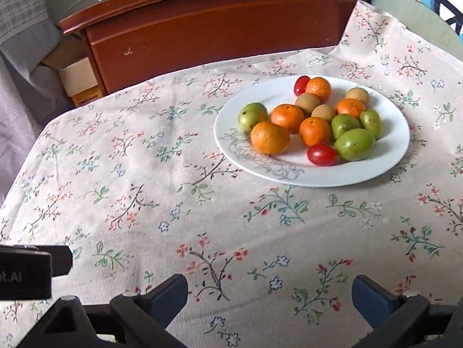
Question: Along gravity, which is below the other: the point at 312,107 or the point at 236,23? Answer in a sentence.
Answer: The point at 312,107 is lower.

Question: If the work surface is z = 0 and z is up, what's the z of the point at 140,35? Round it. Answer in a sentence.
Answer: It's 9 centimetres up.

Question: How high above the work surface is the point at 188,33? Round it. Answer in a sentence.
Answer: It's 8 centimetres up.

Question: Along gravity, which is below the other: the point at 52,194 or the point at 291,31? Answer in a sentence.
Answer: The point at 52,194 is lower.

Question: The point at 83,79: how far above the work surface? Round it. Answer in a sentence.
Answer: Its height is 2 centimetres.

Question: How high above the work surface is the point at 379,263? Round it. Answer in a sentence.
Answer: It's 0 centimetres up.

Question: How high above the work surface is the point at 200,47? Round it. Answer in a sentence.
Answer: It's 5 centimetres up.

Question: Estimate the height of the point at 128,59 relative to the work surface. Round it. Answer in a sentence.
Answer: Its height is 6 centimetres.

